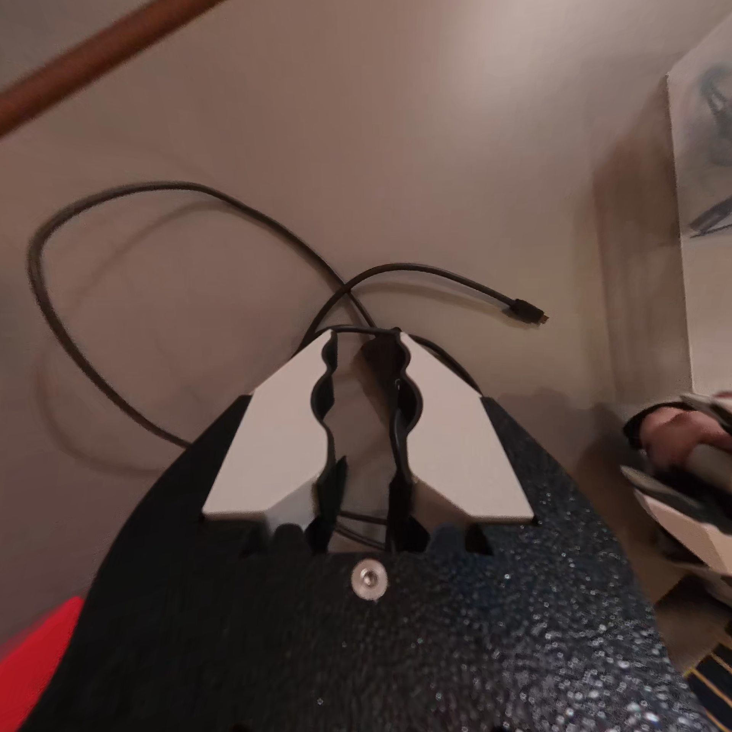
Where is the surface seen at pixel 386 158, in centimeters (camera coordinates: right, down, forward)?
(1.5, -14.9, 22.0)

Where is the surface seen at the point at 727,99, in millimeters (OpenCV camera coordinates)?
(252, -185, 214)

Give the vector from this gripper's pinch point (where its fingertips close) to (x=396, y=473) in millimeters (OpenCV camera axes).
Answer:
(23, 98, 84)

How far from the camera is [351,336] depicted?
0.735 ft

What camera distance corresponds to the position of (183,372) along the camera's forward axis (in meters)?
0.208

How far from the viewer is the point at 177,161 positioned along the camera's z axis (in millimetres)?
200

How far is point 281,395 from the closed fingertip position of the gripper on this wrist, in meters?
0.068

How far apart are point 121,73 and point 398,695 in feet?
1.030

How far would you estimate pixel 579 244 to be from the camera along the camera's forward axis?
247 millimetres

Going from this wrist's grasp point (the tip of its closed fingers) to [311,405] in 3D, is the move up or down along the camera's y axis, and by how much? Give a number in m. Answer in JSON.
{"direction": "down", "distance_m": 0.027}

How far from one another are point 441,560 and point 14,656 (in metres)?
0.250

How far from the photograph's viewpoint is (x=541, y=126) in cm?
23.5

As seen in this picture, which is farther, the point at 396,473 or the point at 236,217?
the point at 396,473

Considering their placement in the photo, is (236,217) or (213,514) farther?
(236,217)

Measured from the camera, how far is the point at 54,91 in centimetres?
18.7

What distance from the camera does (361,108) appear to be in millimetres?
215

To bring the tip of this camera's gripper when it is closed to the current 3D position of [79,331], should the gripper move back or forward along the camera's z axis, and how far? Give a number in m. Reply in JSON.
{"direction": "forward", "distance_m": 0.045}

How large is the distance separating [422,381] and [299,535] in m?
0.060

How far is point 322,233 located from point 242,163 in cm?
6.8

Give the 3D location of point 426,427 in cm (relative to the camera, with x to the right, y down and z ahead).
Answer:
(1.6, 1.7, 8.3)

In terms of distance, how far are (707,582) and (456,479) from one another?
386 mm

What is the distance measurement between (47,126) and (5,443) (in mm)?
198

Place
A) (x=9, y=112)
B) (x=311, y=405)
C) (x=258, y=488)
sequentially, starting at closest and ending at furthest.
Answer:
(x=258, y=488)
(x=311, y=405)
(x=9, y=112)

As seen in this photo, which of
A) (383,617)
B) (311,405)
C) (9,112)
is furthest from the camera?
(9,112)

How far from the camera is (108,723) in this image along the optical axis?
0.120 ft

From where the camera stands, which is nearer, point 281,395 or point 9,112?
point 281,395

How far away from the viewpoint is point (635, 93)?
0.803 ft
